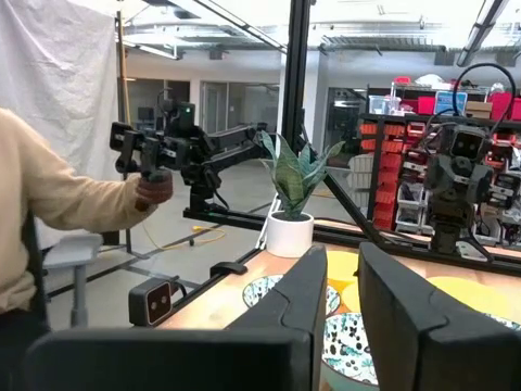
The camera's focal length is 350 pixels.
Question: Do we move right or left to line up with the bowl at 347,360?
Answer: right

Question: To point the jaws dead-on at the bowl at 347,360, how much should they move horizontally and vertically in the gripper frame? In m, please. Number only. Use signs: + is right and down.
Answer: [0.030, 0.200]

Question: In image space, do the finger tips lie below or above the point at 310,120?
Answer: below

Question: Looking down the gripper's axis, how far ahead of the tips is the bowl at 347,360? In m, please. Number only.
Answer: 0.157

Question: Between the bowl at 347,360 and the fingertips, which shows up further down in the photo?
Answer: the bowl at 347,360

